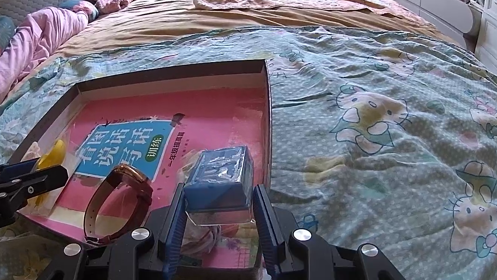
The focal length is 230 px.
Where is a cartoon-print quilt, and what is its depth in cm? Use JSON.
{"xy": [396, 140], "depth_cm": 17.2}
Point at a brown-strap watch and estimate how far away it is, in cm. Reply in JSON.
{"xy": [123, 174], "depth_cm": 17.1}
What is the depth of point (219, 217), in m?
0.111
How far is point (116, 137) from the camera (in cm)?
24.6
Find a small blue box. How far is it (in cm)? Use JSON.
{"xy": [217, 187], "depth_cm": 10.8}
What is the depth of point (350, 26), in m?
0.415
